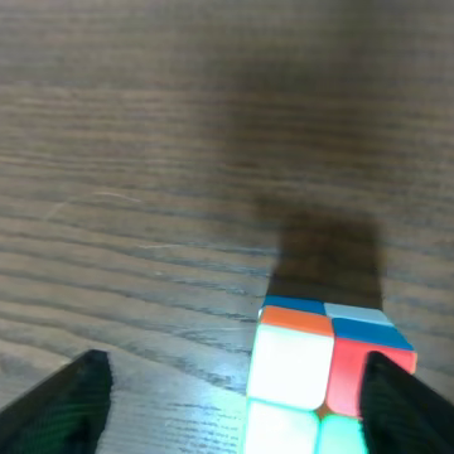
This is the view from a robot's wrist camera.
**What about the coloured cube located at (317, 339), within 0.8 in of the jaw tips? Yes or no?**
No.

